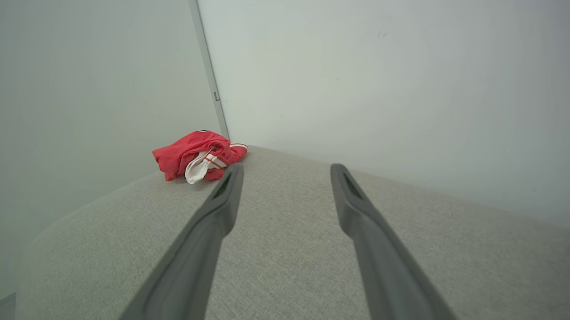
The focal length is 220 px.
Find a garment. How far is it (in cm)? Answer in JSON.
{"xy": [197, 157], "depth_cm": 41.4}
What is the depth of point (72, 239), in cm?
32.8
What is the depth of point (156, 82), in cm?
73.3
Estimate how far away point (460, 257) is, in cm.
22.6
